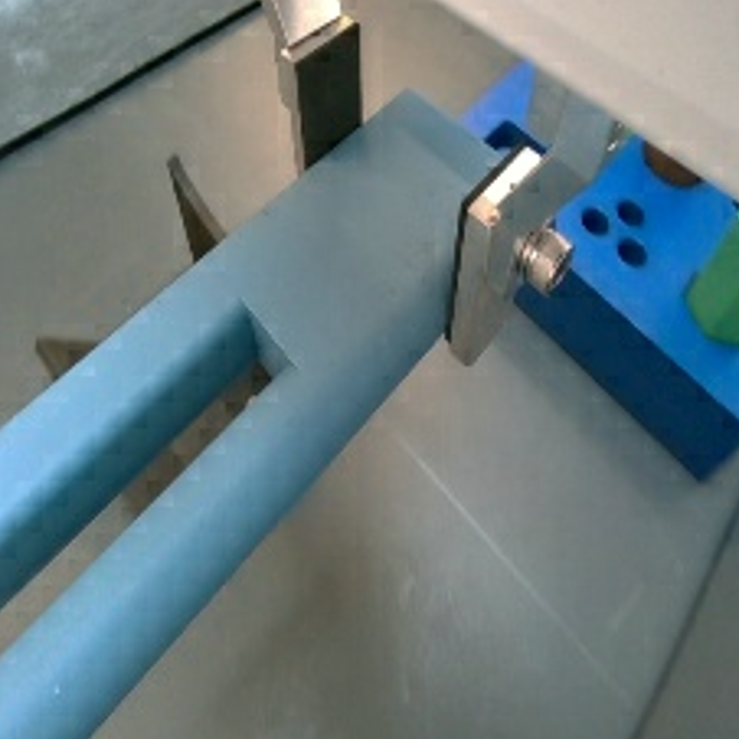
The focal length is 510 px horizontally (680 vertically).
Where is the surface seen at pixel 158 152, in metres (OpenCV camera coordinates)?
(-0.166, -0.128, 0.397)

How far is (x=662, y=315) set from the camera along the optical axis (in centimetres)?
29.1

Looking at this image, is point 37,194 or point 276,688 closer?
point 276,688

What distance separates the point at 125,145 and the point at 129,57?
2.73 inches

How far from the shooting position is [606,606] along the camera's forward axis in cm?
27.4

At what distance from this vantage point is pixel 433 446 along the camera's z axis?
0.307 meters

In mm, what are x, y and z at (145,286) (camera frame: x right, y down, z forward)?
(-152, -42, 344)

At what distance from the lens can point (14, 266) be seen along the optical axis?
1.135 feet

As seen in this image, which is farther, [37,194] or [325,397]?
[37,194]

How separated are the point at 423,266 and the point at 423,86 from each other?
364 millimetres

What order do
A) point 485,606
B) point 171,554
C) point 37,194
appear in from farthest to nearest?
point 37,194 > point 485,606 > point 171,554

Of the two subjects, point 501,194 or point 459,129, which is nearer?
point 501,194

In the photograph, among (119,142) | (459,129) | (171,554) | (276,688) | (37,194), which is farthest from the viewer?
(119,142)

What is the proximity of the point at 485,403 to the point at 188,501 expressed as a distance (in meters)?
0.244

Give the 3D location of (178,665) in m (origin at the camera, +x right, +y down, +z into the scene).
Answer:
(-0.094, 0.110, 0.254)

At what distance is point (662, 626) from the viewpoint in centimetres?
27.1

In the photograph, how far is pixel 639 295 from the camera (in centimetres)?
29.7

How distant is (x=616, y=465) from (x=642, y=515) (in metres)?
0.025

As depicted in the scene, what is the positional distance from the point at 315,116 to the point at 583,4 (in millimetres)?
88

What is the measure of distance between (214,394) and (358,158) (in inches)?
2.48

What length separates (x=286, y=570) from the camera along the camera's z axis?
274 millimetres

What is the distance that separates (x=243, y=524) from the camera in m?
0.104

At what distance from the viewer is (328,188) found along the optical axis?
139 mm
